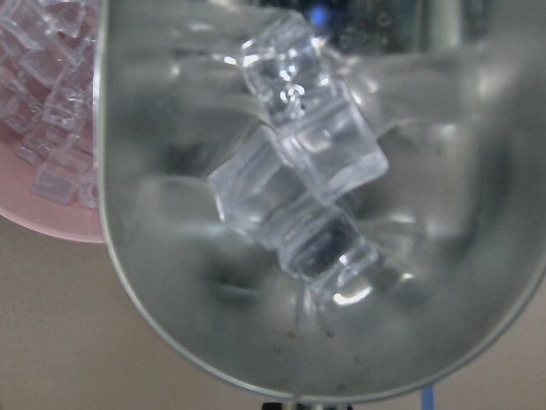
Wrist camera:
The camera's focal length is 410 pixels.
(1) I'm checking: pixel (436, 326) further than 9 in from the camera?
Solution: no
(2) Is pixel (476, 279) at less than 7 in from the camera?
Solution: yes
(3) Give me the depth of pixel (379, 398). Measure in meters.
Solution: 0.108
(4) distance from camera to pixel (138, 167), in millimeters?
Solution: 142
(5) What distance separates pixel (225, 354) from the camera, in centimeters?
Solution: 11.6
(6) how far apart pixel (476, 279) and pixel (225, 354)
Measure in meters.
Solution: 0.087
